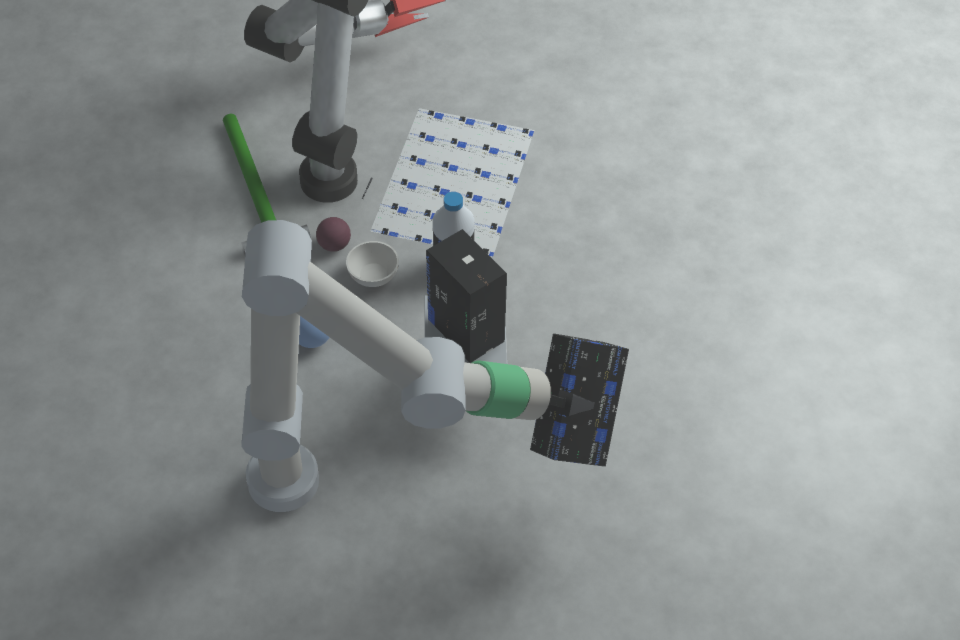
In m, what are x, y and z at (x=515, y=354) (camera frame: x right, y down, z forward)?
(0.055, 0.054, 2.384)

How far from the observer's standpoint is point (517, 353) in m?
2.385

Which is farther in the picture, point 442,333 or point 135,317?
point 135,317

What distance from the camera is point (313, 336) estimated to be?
2.343 meters

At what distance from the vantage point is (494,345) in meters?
2.253

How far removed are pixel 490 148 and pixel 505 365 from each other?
75.3 cm

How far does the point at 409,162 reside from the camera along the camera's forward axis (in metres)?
2.628

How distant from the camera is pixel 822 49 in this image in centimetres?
281.0

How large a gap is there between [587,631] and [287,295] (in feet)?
2.149

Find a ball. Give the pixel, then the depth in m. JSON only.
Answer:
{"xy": [333, 234], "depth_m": 2.464}

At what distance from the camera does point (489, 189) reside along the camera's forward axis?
102.06 inches

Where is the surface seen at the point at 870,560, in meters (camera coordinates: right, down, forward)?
(0.554, 0.341, 2.171)

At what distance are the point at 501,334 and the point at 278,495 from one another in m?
0.398

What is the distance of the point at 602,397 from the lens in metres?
2.072

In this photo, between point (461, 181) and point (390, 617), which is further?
point (461, 181)

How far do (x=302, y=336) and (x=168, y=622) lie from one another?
48.5cm

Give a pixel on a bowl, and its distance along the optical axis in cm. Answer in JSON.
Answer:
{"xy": [372, 263], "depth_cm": 248.7}

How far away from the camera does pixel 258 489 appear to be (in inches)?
86.28

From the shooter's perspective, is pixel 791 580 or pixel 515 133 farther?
pixel 515 133
